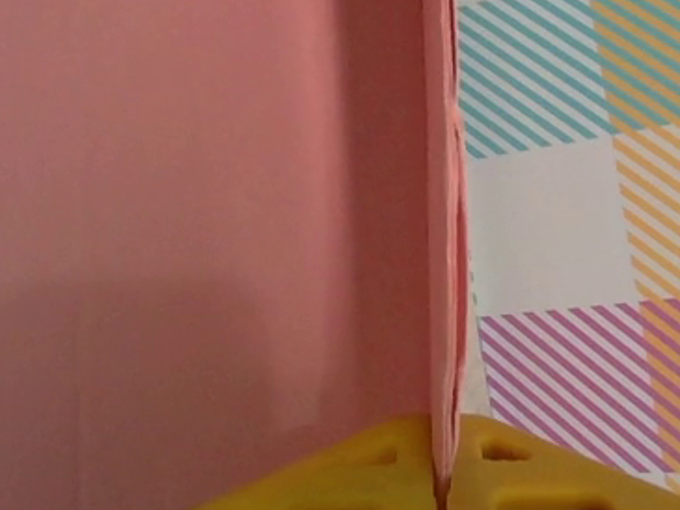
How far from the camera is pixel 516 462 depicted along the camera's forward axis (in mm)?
78

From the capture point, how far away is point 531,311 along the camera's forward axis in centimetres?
38.7

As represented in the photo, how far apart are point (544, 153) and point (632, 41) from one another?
7.2 cm

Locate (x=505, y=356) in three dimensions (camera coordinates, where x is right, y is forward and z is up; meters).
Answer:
(0.090, 0.396, -0.055)

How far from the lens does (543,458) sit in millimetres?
77

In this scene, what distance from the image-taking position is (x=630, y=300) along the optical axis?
361mm

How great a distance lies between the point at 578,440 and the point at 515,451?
12.86 inches

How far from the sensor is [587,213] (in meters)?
0.368

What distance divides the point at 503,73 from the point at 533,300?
124 millimetres

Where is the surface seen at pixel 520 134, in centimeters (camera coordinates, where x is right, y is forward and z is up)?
(9.7, 38.2, 6.4)

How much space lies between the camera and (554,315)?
38.1cm

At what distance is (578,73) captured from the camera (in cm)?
36.3

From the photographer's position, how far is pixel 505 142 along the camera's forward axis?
0.386m

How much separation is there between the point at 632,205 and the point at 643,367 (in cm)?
8.2

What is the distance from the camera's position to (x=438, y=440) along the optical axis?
0.079 m

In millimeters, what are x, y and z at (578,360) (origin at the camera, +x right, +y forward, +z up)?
(125, 377, -55)
